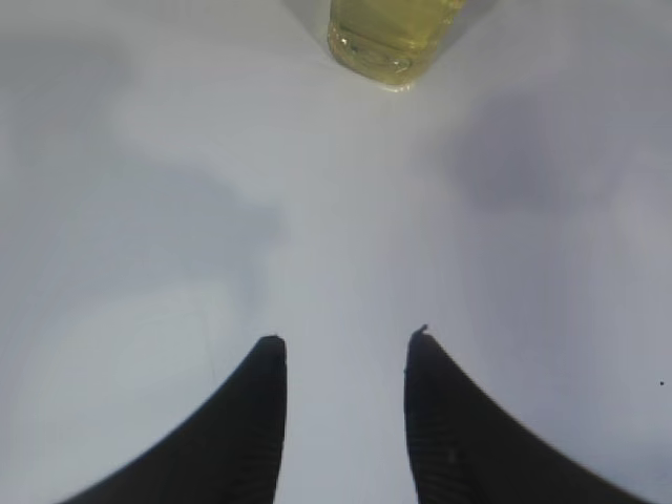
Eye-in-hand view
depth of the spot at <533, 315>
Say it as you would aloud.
thirty centimetres

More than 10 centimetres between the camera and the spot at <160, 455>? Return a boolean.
false

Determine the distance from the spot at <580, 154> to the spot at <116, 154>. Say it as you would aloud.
twenty-seven centimetres

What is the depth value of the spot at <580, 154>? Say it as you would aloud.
thirty-one centimetres

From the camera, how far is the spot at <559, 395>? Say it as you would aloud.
thirty centimetres

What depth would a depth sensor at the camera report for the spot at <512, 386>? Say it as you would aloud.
thirty centimetres

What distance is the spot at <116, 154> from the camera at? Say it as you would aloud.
twenty-nine centimetres

